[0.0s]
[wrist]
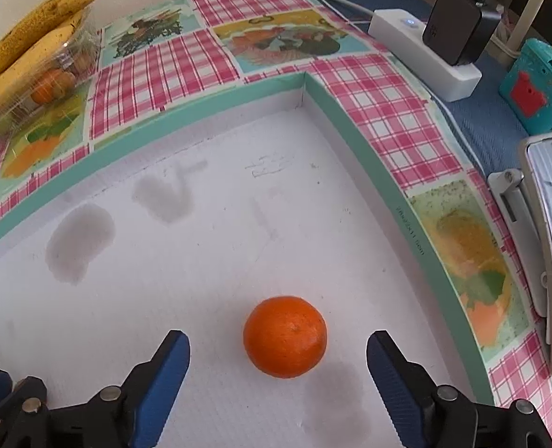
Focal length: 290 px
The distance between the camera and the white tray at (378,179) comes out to 0.148m.
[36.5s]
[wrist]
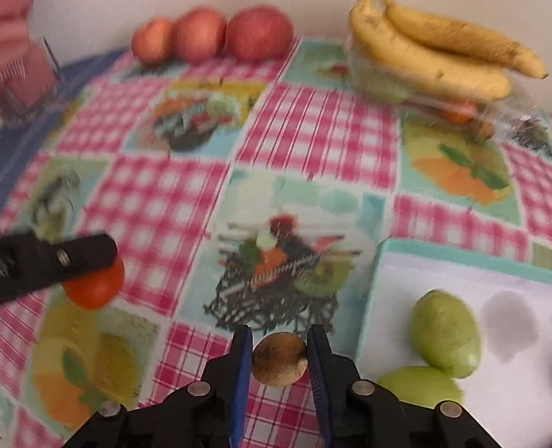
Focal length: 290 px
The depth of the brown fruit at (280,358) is 0.112m.
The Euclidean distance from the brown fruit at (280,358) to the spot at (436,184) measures 0.177m.
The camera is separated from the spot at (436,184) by 0.202m.
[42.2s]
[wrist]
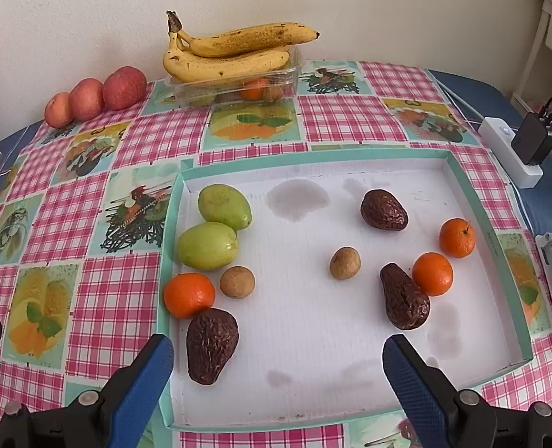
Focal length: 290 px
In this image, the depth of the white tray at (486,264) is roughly 0.228m.
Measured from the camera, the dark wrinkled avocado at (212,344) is 0.182m away.
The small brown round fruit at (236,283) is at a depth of 0.217m.
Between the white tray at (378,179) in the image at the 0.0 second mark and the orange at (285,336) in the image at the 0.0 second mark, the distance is 0.093m.
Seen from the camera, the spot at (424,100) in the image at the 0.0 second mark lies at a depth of 0.197m.
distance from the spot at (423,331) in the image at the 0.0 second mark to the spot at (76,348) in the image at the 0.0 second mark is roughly 0.200m
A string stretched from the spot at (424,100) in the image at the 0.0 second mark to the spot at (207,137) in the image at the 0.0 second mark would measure 0.167m.
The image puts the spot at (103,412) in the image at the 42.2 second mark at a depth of 0.057m.
